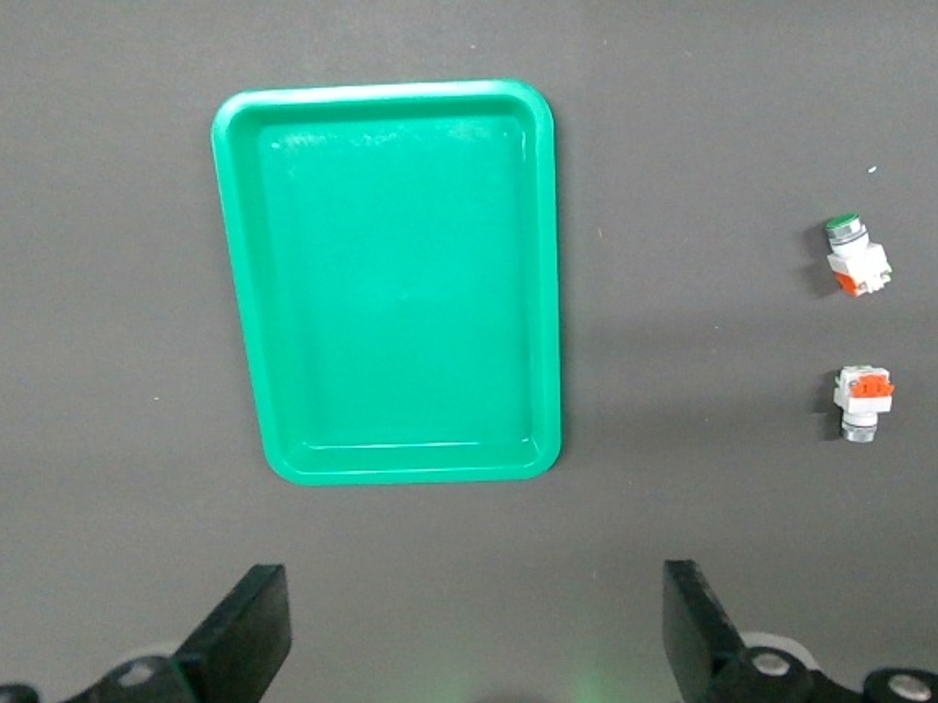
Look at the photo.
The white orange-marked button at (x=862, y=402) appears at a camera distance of 0.548 metres.
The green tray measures 0.264 metres across.
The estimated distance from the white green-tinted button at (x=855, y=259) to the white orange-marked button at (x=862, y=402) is 0.125 metres.
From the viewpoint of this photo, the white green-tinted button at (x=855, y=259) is 0.508 metres away.
